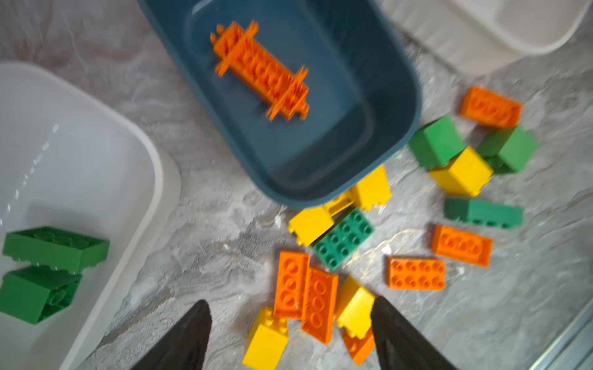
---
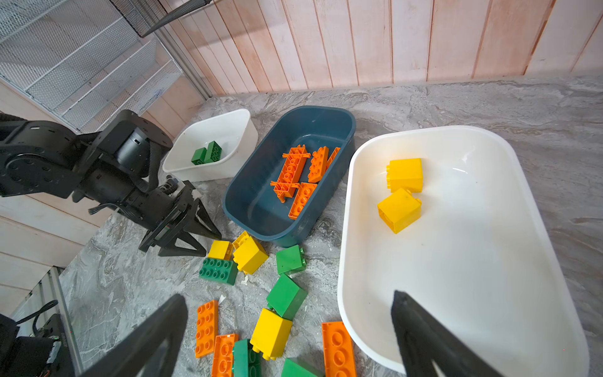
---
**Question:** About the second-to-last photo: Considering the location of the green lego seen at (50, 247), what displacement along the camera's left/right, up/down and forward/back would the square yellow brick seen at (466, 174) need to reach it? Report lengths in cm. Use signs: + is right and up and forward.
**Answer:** [-39.3, -6.2, -3.7]

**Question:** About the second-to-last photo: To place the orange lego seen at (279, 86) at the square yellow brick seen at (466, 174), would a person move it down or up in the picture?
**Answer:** down

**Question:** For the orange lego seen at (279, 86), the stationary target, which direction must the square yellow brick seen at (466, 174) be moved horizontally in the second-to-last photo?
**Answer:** left

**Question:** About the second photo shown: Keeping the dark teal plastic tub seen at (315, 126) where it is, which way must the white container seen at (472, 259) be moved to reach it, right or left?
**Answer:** left

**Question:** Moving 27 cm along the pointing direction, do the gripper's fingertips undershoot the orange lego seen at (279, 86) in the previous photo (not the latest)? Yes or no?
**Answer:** No

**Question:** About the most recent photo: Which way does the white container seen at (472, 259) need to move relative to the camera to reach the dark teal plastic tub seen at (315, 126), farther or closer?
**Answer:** farther

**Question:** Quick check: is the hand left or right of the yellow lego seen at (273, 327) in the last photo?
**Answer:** right

